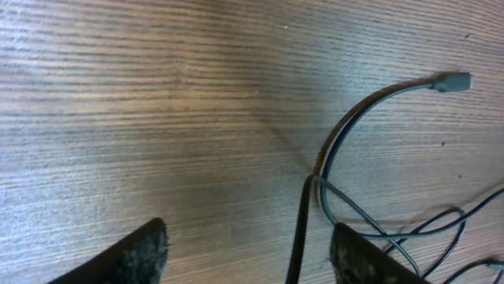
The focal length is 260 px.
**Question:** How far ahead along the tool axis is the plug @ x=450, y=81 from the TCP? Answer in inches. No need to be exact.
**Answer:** 4 in.

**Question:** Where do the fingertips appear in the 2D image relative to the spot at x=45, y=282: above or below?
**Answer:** Above.

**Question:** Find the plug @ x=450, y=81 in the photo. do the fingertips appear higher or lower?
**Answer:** Lower.

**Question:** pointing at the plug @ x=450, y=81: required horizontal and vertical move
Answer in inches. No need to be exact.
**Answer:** 5 in right / 1 in up.

